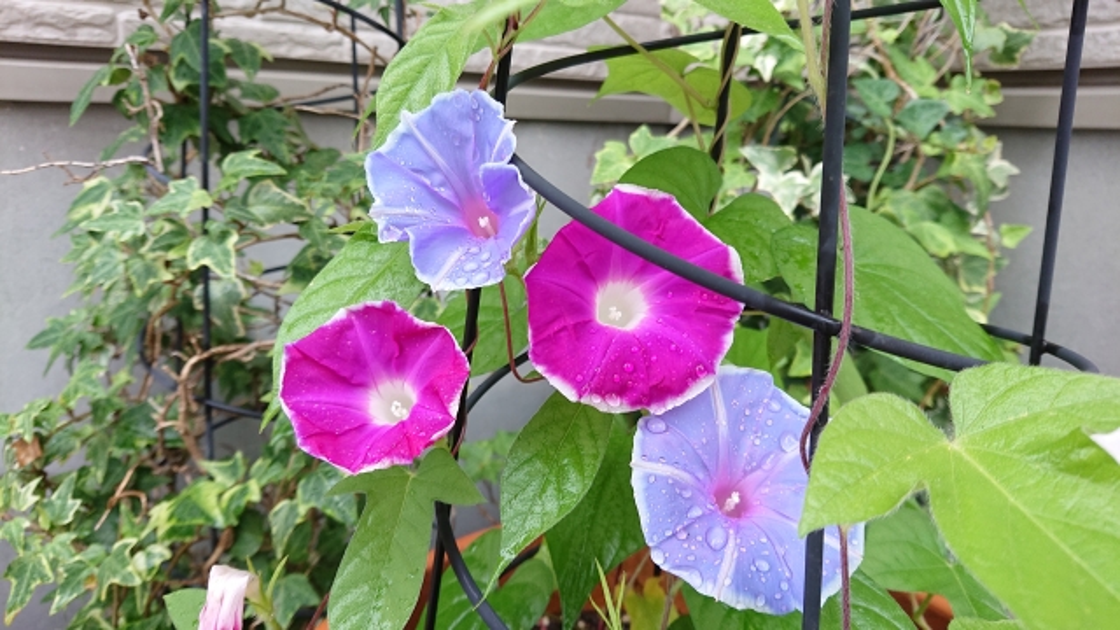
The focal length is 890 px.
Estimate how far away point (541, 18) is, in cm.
32.2
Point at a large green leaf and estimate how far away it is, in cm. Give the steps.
Position in the image: (889, 287)
Edge pixels: (783, 230), (1001, 354)
Apparent size = √((1001 - 783)² + (354 - 230)²) = 251 px
True size ≈ 9.2 cm
Distance from the camera = focal length × true size / apparent size = 890 × 9.2 / 251 = 32.6 cm
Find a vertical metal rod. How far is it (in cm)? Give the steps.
Position in the image: (727, 90)
Edge pixels: (716, 163), (734, 23)
Apparent size = √((734 - 716)² + (163 - 23)²) = 141 px
True size ≈ 5.6 cm
Distance from the camera = focal length × true size / apparent size = 890 × 5.6 / 141 = 35.3 cm
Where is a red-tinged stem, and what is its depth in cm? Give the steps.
Position in the image: (510, 340)
Edge pixels: (499, 282), (522, 382)
Apparent size = √((522 - 499)² + (382 - 282)²) = 103 px
True size ≈ 3.4 cm
Distance from the camera = focal length × true size / apparent size = 890 × 3.4 / 103 = 29.4 cm
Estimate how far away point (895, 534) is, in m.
0.41
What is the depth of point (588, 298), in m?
0.29
